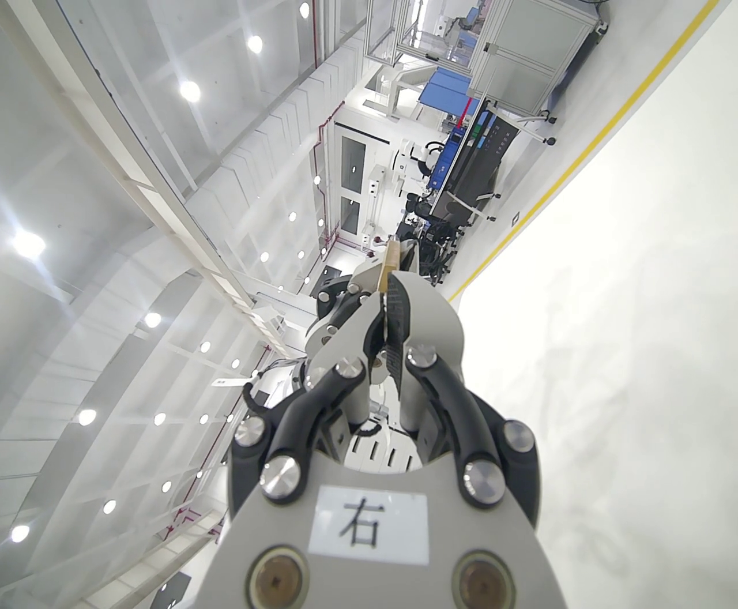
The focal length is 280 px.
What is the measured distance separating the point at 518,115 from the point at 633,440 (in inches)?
137.78

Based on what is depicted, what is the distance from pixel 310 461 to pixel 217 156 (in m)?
5.600

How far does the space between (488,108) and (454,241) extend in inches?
94.25

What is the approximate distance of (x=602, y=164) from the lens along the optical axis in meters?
0.360

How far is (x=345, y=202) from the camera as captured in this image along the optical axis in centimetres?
762.5

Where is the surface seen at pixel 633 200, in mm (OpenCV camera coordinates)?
(277, -95, 285)

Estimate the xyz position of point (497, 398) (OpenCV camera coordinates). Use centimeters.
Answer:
(19.0, 17.1, 42.6)

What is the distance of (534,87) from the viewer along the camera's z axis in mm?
2589

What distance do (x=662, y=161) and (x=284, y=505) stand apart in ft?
1.358

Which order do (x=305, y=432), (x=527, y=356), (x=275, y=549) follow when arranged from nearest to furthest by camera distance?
(x=275, y=549), (x=305, y=432), (x=527, y=356)

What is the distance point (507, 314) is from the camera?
490mm

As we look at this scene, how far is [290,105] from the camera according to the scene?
503.5 cm

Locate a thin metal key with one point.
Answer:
[384,307]

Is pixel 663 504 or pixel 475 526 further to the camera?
pixel 663 504

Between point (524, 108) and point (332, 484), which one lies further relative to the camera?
point (524, 108)

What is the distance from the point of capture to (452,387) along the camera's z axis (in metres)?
0.090

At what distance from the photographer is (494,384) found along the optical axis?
1.478 feet

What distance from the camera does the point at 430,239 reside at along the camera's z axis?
4930mm

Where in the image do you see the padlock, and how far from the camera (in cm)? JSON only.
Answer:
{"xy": [391, 262], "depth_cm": 19.6}
